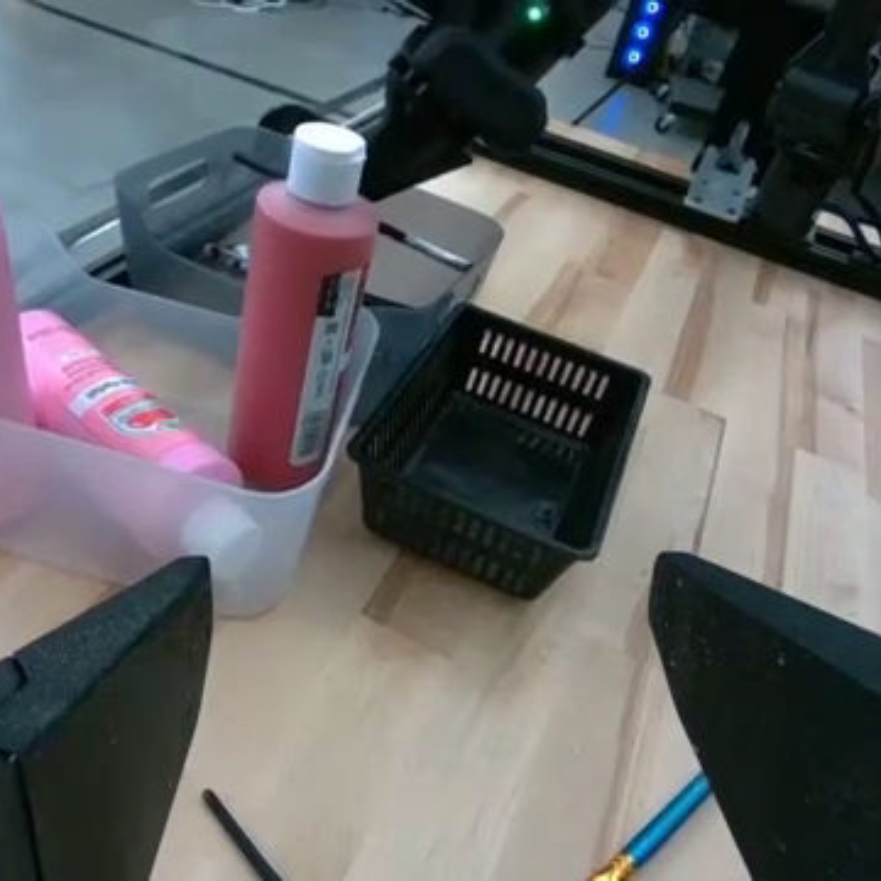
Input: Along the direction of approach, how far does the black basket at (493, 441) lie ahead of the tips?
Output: Approx. 0.31 metres
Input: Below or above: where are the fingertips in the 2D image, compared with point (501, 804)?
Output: Above
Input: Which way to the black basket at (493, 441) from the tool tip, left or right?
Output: Right
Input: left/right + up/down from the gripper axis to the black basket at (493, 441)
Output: Right by 0.06 metres, down by 0.09 metres
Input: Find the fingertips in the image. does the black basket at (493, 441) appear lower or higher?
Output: Higher
